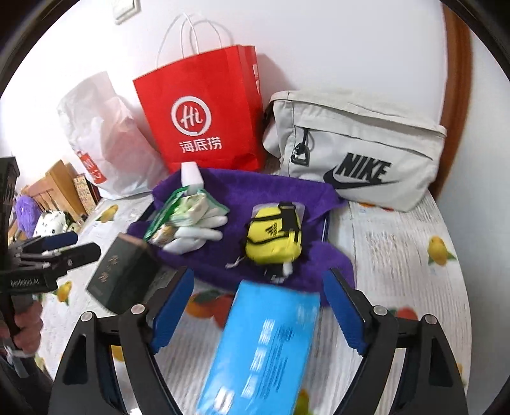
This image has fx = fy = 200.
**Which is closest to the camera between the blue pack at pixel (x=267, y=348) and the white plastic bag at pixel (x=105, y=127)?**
the blue pack

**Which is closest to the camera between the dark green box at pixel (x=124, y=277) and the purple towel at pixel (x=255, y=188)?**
the dark green box

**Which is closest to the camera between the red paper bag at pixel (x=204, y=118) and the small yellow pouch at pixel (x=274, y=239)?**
the small yellow pouch

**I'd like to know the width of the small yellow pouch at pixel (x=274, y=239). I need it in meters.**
0.077 meters

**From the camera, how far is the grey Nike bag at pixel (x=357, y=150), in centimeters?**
27.0 centimeters

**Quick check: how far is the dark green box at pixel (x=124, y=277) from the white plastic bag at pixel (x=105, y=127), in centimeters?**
30.9 centimeters

